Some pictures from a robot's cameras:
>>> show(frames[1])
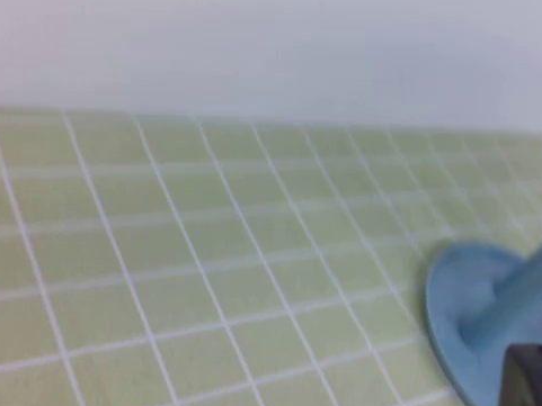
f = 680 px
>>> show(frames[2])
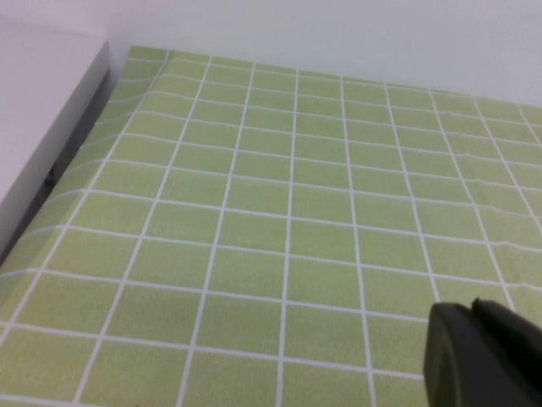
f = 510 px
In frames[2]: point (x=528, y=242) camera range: 379 millimeters
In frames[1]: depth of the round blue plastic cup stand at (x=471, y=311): 503 millimeters
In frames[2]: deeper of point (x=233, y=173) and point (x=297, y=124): point (x=297, y=124)
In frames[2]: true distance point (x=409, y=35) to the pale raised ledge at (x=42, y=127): 360 millimeters
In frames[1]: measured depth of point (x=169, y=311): 408 millimeters
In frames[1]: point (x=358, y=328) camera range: 460 millimeters
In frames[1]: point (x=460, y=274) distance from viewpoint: 533 millimeters
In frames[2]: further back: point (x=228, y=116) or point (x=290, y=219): point (x=228, y=116)
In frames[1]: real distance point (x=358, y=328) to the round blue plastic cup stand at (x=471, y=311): 99 millimeters
